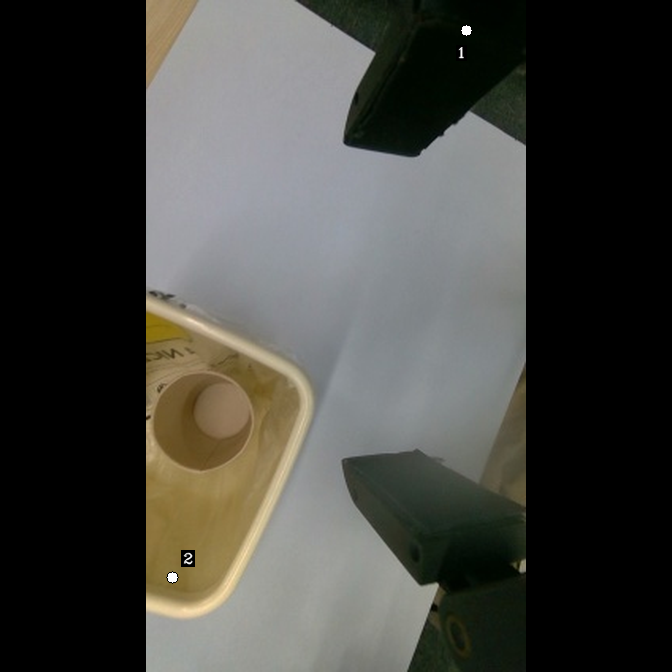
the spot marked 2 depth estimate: 20cm
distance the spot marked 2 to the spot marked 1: 27cm
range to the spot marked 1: 6cm
